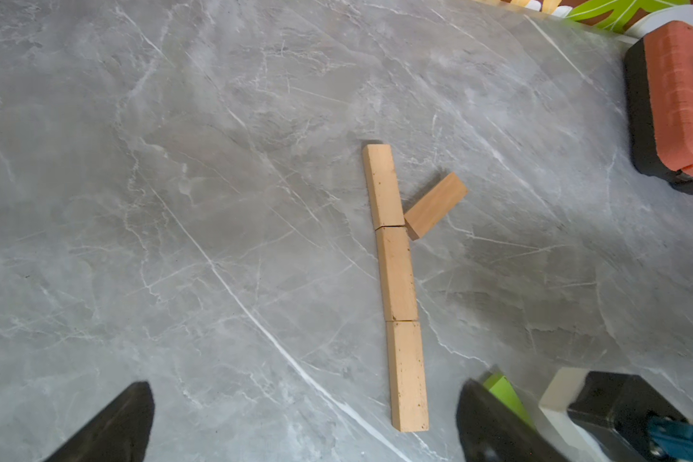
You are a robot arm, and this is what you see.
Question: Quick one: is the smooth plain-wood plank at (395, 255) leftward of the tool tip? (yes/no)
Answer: no

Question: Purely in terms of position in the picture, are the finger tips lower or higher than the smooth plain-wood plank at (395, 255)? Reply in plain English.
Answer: The finger tips are lower in the picture.

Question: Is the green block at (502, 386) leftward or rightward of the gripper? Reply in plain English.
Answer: Compared with the jaws, the green block at (502, 386) is off to the right.

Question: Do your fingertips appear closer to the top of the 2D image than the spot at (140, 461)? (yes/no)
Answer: Yes.

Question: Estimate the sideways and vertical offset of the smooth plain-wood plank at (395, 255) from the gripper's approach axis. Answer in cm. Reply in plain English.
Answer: The in-plane displacement from the gripper axis to the smooth plain-wood plank at (395, 255) amounts to 8.1 centimeters right and 6.3 centimeters down.

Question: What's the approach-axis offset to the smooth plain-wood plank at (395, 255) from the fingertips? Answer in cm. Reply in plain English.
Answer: Counting only the direction the gripper points, the smooth plain-wood plank at (395, 255) is ahead of the jaw tips by 17.3 centimeters.

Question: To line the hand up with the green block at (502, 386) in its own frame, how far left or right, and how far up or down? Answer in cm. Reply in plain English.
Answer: The in-plane displacement from the gripper axis to the green block at (502, 386) amounts to 17.3 centimeters right and 15.7 centimeters down.

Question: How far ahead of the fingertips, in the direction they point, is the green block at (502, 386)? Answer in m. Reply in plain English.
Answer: Moving straight along its axis, the tool tip reaches the level of the green block at (502, 386) after 0.124 meters.

